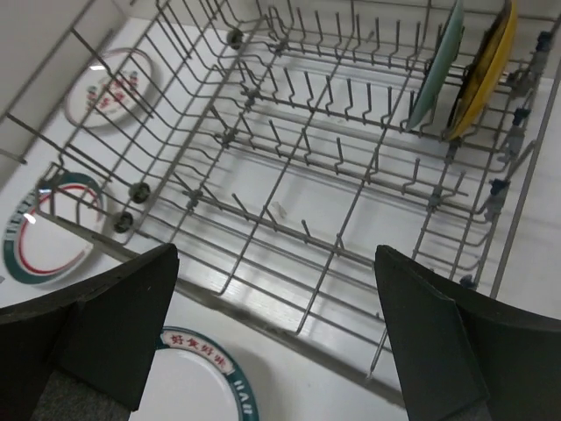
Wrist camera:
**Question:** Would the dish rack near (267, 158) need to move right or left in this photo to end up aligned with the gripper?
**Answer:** right

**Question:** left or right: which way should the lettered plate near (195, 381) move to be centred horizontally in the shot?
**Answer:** right

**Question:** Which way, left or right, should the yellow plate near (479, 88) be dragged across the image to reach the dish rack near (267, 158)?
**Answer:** left

